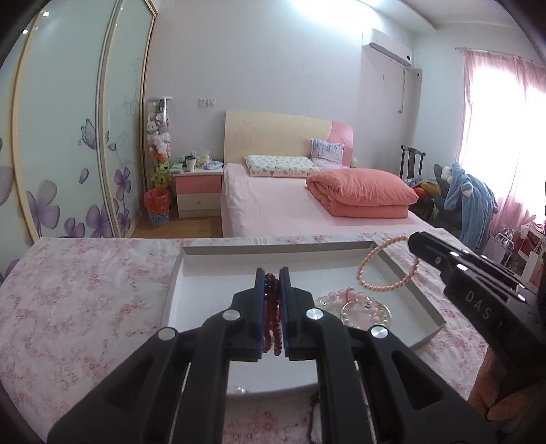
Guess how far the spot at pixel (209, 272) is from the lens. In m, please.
0.28 m
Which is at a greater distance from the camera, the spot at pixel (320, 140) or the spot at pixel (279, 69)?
the spot at pixel (320, 140)
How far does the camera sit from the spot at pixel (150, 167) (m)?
1.79 m
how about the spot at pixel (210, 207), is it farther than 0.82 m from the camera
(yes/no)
yes
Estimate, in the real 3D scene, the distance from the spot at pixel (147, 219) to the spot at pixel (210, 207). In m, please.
0.66 m
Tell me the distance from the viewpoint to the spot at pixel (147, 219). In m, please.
1.80 m
